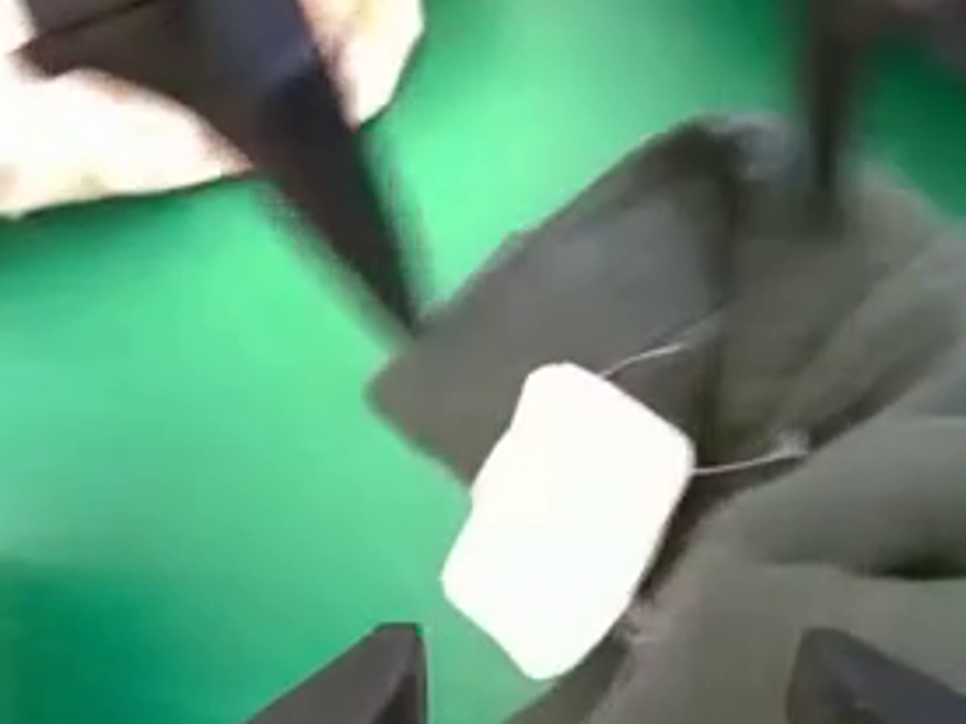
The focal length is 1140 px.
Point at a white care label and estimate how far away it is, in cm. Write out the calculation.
Position in the image: (593, 463)
Endpoints: (501, 640), (628, 395)
Size in pixels = √((628 − 501)² + (640 − 395)²) = 276 px
Actual size ≈ 4.8 cm
Depth = focal length × actual size ÷ size in pixels = 1140 × 4.8 ÷ 276 = 19.8 cm
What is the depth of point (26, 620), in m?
0.361
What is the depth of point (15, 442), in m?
0.390
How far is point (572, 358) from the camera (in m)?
0.205
